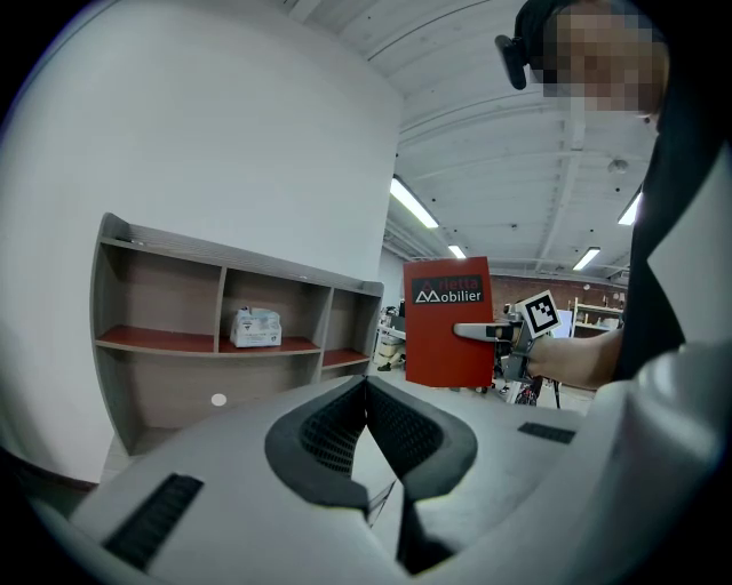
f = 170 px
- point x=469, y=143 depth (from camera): 128cm.
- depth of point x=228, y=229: 41cm.
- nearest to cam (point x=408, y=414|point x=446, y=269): Point x=408, y=414.
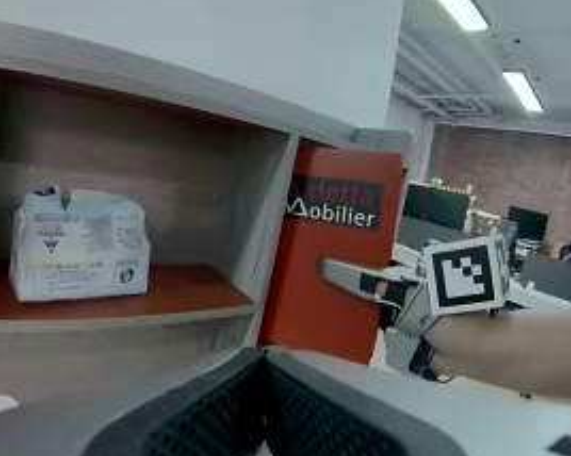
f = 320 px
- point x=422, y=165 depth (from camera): 509cm.
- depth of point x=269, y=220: 39cm.
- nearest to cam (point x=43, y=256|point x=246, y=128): Point x=43, y=256.
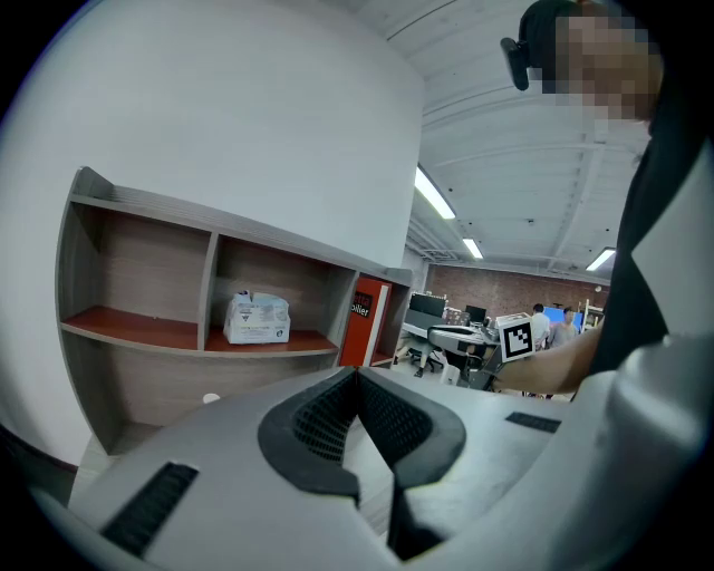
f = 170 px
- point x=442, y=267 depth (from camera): 536cm.
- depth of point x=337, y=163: 47cm.
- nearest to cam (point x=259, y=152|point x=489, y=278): Point x=259, y=152.
